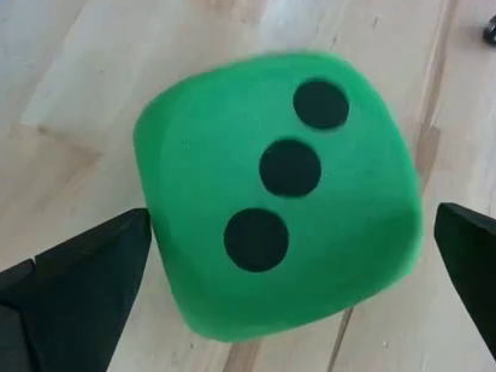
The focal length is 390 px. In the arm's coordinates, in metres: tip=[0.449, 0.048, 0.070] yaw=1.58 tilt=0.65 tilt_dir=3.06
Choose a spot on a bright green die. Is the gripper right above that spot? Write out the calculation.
Bright green die: at (279, 193)
Spot straight below the gripper: (302, 228)
Error right in the picture: about -0.007 m
Error up in the picture: about 0.009 m
Picture right, in the arm's axes = (cos(yaw), sin(yaw)) = (cos(1.58), sin(1.58)) = (-0.009, 1.000)
Picture up, in the arm's axes = (-sin(yaw), cos(yaw)) = (-1.000, -0.009)
Move = error right * picture right + error up * picture up = -0.007 * (-0.009, 1.000) + 0.009 * (-1.000, -0.009) = (-0.009, -0.007) m
Goal = tip + move = (0.449, 0.048) + (-0.009, -0.007) = (0.440, 0.041) m
Distance to move = sqrt((-0.009)^2 + (-0.007)^2) = 0.011 m
Lined up (within 0.02 m)? 0.011 < 0.02, so yes
